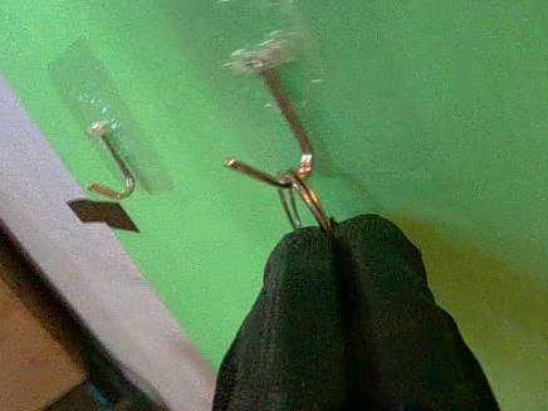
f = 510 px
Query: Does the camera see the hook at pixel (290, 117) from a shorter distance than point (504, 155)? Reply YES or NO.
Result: NO
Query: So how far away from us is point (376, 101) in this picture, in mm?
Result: 82 millimeters
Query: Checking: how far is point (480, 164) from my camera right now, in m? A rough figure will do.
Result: 0.08 meters
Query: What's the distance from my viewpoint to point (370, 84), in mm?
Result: 81 millimeters
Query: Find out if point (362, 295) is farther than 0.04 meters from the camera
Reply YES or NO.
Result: YES
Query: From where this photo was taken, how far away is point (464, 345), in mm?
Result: 68 millimeters
